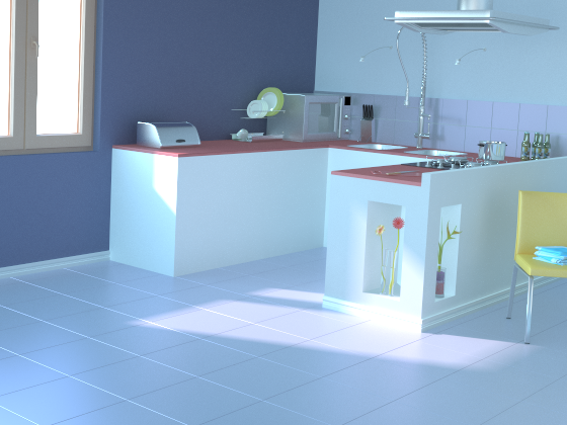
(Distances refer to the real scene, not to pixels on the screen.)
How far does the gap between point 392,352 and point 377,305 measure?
54cm

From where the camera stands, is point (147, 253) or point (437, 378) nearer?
point (437, 378)

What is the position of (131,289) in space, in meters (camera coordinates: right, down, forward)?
(-0.87, 0.44, 5.10)

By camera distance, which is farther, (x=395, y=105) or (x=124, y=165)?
(x=395, y=105)

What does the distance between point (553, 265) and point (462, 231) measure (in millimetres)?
513

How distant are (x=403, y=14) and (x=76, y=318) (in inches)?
97.7

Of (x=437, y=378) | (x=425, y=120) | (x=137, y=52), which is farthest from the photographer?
(x=425, y=120)

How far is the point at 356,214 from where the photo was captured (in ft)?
15.7

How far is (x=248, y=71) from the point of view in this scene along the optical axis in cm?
664

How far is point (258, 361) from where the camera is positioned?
13.1 ft

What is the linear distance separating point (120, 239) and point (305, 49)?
7.80ft

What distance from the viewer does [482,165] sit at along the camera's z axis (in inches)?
211

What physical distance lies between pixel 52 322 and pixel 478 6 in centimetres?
295

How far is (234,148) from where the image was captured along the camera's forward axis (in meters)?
5.91

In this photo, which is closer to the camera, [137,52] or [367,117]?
[137,52]

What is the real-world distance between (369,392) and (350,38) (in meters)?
3.94

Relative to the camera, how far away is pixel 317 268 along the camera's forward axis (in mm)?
5911

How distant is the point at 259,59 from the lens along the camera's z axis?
264 inches

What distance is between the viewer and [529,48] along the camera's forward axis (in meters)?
6.16

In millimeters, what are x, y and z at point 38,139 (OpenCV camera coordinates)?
(-1466, -439, 5300)

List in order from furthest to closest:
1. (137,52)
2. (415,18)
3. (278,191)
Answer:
1. (278,191)
2. (137,52)
3. (415,18)

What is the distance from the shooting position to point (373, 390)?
3734 millimetres

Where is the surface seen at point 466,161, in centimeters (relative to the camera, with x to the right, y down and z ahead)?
(113, -32, 560)
